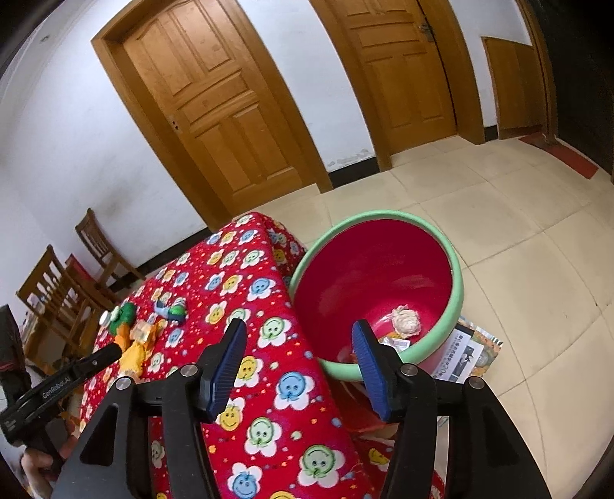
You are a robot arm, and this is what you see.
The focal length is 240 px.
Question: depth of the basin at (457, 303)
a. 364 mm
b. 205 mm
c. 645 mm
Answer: b

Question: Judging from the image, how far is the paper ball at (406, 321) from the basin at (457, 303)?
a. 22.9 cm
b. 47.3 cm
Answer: a

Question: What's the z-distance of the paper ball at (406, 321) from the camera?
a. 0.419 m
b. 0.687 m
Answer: a

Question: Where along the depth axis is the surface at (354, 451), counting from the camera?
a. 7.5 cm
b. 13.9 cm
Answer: b

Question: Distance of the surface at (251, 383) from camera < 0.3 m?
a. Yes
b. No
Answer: a

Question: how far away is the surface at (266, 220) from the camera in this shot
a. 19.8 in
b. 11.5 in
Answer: a

